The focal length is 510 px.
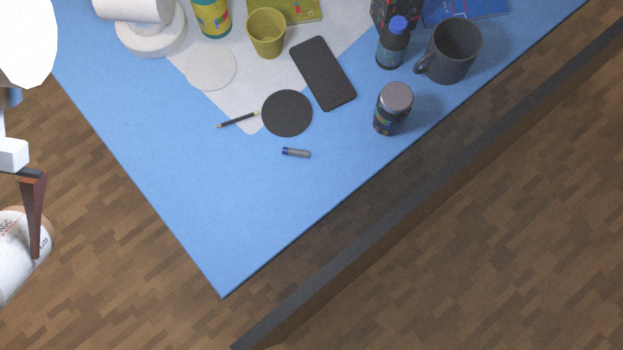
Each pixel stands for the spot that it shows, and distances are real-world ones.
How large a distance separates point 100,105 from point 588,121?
1478 millimetres

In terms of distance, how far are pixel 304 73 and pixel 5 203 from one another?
1167mm

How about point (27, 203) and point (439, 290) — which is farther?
point (439, 290)

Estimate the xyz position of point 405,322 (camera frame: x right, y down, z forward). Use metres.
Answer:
(0.275, 0.431, 1.486)

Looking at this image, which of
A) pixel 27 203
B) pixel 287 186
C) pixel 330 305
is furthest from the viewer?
pixel 330 305

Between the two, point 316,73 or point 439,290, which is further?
point 439,290

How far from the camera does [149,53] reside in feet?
3.24

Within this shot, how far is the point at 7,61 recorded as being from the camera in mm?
453

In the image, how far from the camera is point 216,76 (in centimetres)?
99.4

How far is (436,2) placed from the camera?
1030mm

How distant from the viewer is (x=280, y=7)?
1.03m

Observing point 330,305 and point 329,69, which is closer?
point 329,69

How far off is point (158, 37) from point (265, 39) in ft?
0.67

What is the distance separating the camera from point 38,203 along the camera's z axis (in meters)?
0.56

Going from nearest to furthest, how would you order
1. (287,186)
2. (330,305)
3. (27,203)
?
1. (27,203)
2. (287,186)
3. (330,305)

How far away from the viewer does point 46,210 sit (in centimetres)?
159.5

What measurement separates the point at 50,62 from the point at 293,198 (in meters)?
0.49

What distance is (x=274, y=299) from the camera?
4.950 ft

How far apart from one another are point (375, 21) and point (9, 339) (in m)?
1.36

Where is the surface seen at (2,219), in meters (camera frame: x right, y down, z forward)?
(-0.366, 0.052, 0.603)

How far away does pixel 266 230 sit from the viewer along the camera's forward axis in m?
0.91

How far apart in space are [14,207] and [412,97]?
0.61m

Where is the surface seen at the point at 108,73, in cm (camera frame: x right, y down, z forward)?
(-39.9, -20.0, 100.3)
